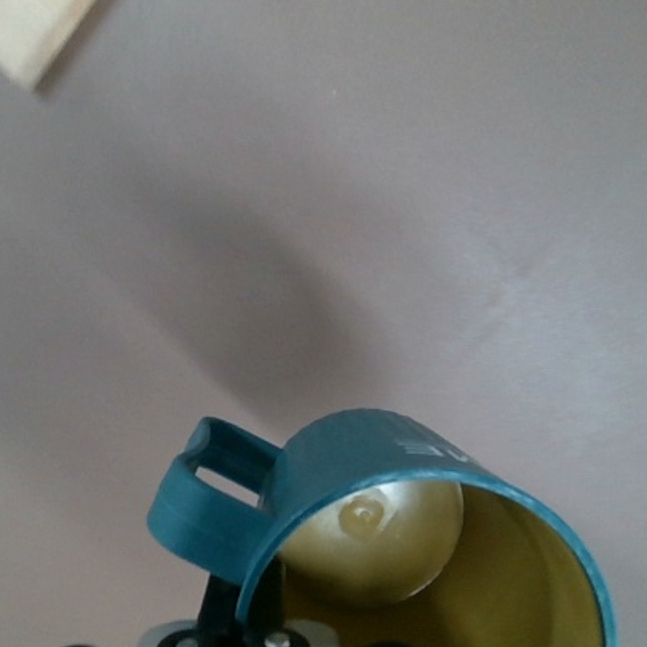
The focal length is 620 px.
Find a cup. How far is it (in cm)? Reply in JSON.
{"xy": [412, 582], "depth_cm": 21.4}
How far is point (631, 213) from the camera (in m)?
0.317
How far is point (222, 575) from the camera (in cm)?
13.8
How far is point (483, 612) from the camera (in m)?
0.187
